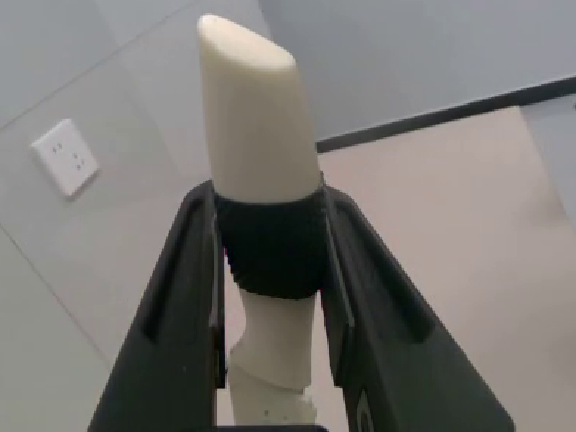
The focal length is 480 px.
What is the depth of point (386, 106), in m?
2.231
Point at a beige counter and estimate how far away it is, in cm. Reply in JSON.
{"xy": [470, 204], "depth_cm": 75.5}
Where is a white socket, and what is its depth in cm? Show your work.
Location: (65, 158)
Opposite edges: (48, 130), (86, 185)
Size in the image = √((86 − 48)² + (185 − 130)²) = 67 px
True size ≈ 8.9 cm
Depth = focal length × true size / size in the image = 480 × 8.9 / 67 = 63.8 cm
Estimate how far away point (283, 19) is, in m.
2.025
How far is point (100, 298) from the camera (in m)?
0.676
